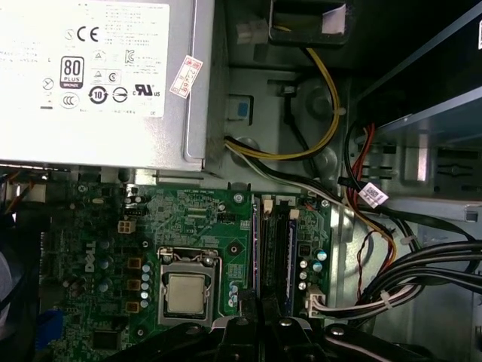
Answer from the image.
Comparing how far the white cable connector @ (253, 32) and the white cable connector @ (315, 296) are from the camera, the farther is the white cable connector @ (315, 296).
